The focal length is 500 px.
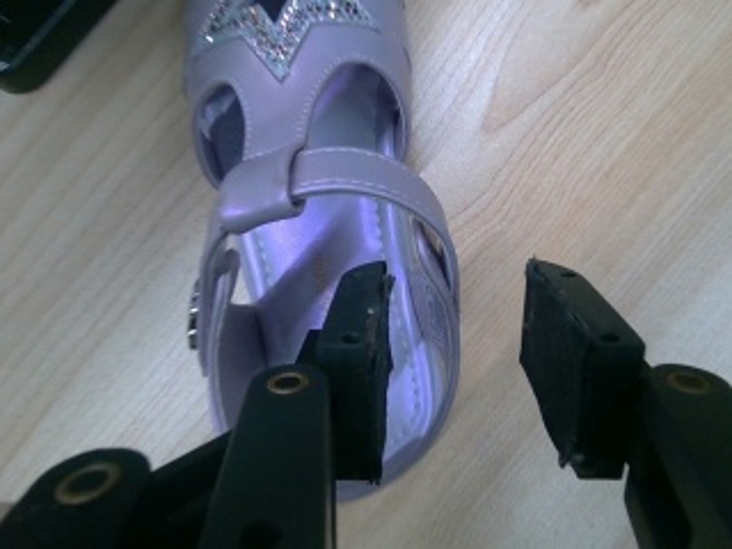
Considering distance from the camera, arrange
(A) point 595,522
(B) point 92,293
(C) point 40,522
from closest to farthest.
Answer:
(C) point 40,522 → (A) point 595,522 → (B) point 92,293

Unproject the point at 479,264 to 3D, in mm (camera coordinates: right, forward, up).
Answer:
(38, 165, 3)

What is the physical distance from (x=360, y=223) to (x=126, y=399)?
0.100 metres

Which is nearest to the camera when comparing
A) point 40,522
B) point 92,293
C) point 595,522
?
point 40,522

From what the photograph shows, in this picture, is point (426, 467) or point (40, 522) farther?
point (426, 467)

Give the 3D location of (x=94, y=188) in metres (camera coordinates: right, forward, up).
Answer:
(-0.094, 0.180, 0.030)

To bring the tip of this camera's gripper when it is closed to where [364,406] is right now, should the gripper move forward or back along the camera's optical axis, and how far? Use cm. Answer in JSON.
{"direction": "back", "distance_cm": 3.6}

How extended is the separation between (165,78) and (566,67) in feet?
0.458

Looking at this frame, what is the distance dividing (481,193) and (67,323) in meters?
0.149

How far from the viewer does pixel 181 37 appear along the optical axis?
0.180 meters

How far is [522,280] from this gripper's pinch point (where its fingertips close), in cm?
6.1

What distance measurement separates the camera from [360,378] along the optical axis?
0.247ft

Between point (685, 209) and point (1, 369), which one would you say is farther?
point (1, 369)

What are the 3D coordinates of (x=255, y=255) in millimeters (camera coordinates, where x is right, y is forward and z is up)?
(-35, 162, 6)

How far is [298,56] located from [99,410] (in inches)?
5.32

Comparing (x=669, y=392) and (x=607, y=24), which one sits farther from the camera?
(x=607, y=24)

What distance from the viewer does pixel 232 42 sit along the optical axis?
0.127 metres

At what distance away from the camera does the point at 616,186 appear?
0.529 feet

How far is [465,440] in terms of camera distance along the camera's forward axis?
16.2 cm

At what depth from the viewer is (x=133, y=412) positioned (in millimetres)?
175

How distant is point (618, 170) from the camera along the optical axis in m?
0.162

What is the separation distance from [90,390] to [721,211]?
0.731 feet

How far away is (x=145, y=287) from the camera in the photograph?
0.579 feet

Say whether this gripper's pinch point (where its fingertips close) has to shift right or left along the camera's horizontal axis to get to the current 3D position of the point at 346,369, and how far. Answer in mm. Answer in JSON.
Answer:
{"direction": "left", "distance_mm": 21}

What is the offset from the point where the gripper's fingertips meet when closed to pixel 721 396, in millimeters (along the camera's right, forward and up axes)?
(30, -49, -9)

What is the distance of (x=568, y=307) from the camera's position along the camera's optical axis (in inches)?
3.20
